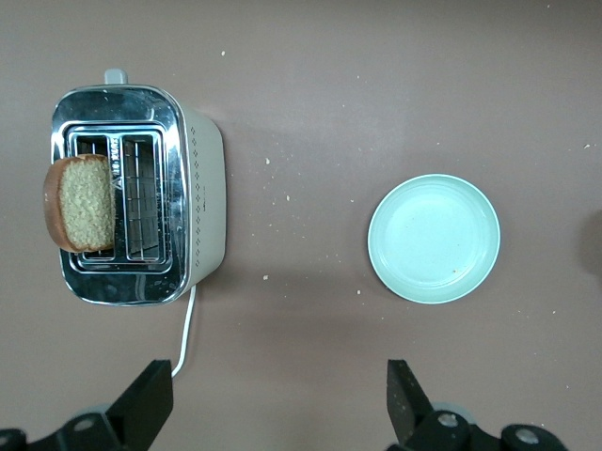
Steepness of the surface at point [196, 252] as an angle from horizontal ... 89°
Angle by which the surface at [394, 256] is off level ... 4°
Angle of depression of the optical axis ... 84°
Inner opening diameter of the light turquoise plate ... 18.3 centimeters
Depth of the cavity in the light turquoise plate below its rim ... 1.2 centimeters
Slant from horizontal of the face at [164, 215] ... 6°
